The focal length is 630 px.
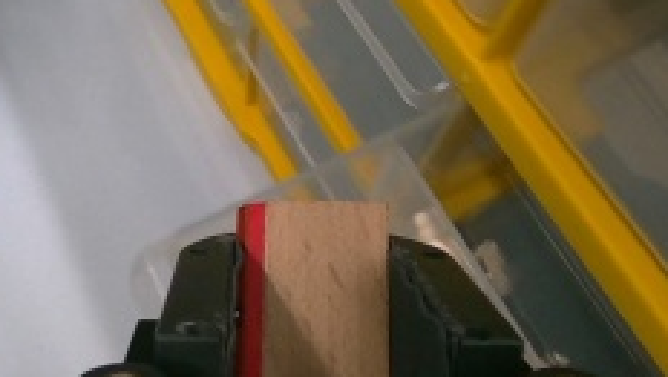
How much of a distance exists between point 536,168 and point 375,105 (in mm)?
86

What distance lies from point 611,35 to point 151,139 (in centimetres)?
29.7

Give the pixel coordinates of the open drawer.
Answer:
(329, 197)

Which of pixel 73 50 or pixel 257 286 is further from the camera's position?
pixel 73 50

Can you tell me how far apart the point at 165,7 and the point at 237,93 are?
0.099m

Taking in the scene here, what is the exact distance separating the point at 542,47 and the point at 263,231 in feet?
0.313

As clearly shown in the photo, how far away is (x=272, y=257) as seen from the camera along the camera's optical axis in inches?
3.26

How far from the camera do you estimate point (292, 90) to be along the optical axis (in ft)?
0.934

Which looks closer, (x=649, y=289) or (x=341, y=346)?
(x=341, y=346)

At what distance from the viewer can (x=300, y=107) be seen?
283 mm

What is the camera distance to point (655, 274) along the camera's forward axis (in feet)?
0.486

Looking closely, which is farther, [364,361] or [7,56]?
[7,56]

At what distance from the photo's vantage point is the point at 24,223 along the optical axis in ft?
1.139

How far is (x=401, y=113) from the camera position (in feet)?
0.721

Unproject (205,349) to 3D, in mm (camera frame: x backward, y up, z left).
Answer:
(-66, -18, 14)

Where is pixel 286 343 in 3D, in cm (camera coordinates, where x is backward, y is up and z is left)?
(-8.0, -2.0, 0.6)

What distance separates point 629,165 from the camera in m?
0.146

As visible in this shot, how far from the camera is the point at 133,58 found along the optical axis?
40.4 cm
